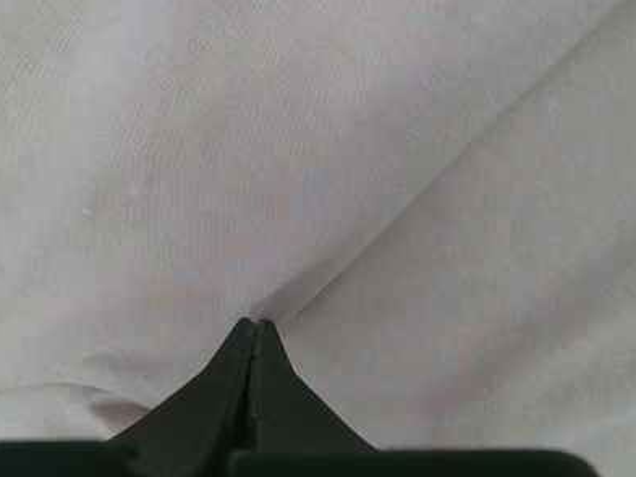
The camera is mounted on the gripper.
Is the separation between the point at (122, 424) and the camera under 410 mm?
yes
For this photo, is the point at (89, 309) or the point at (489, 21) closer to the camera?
the point at (489, 21)
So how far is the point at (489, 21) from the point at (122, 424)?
140 mm
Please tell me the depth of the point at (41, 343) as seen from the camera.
173 mm
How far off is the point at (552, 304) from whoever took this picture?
151 mm
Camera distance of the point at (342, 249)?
154 mm
